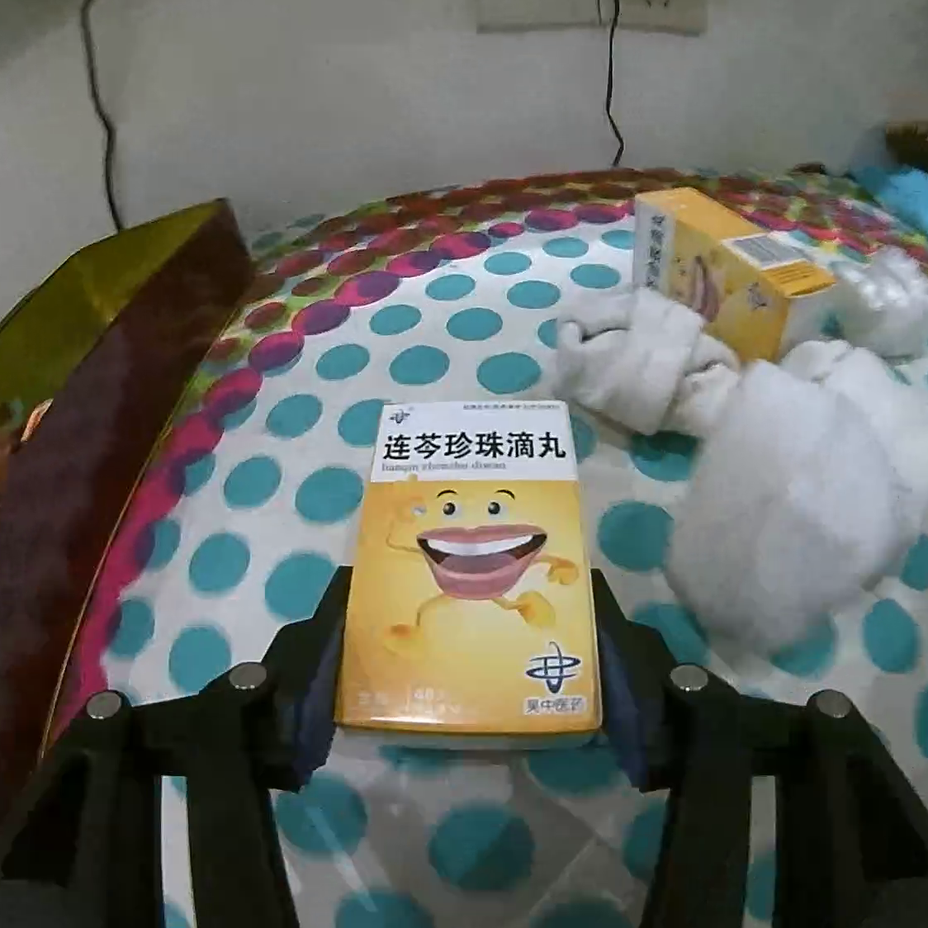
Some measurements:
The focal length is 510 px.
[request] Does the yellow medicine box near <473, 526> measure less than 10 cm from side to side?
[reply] yes
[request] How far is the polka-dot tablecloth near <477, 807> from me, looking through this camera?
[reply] roughly 9.8 cm
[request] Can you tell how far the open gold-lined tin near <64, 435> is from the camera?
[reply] roughly 14.0 cm
